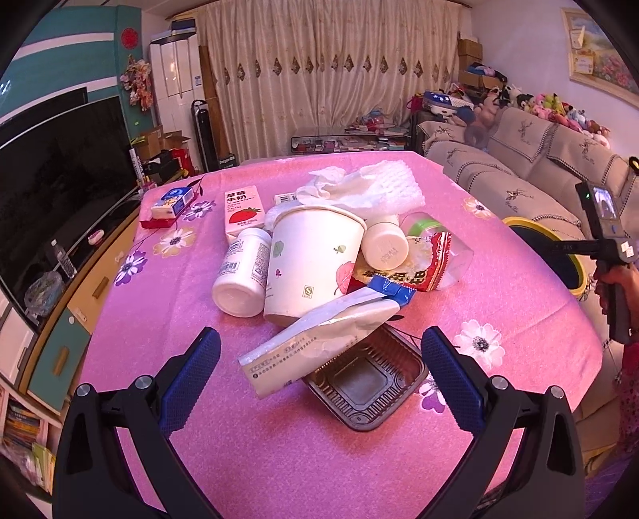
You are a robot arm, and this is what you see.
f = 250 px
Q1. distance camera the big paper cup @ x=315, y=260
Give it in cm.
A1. 17.6cm.

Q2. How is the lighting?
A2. Bright and fairly even

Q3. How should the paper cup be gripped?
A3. Grip it gently around its sides so that it doesn't get crushed.

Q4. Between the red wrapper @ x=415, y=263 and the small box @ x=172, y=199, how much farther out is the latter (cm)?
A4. 15.5cm.

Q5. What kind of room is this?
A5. A living room

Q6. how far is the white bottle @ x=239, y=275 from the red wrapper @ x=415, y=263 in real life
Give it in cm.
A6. 15.2cm.

